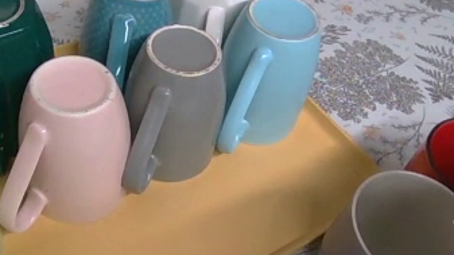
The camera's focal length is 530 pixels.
To reach the grey mug near (174, 89), the pink mug near (73, 128) would have to move horizontally in the image, toward the right.
Horizontally in the image, the grey mug near (174, 89) is, relative to the light blue mug near (274, 41), to the left.
the on-screen vertical direction for getting the grey mug near (174, 89) to the pink mug near (73, 128) is down
The answer for where the grey mug near (174, 89) is vertically in the image relative to the light blue mug near (274, 41) is down.
